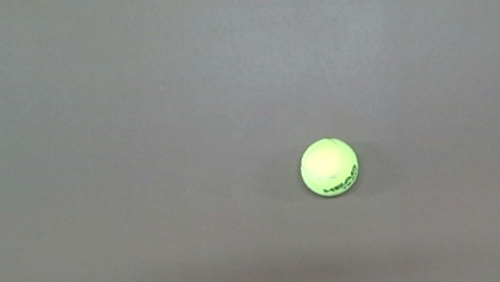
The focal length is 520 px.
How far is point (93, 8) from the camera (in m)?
0.602
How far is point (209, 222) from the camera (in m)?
0.639
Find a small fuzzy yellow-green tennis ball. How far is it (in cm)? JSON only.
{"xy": [327, 165], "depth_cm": 58.3}
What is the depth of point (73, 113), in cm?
61.9
